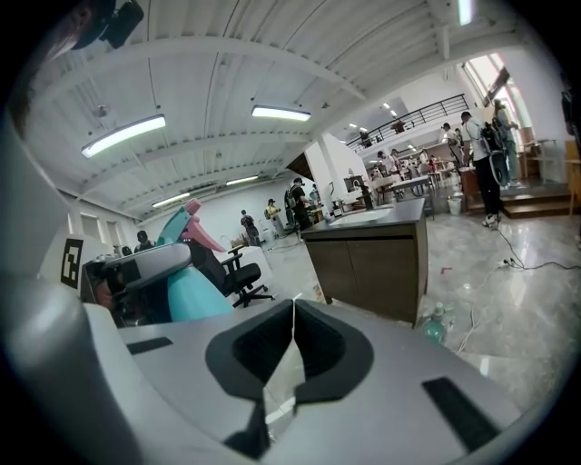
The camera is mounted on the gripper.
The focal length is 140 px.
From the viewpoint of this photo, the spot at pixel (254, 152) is 369cm away.
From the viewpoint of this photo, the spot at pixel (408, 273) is 54cm away.
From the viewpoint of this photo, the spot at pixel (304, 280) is 188cm away.
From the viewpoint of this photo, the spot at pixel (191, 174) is 326cm away.
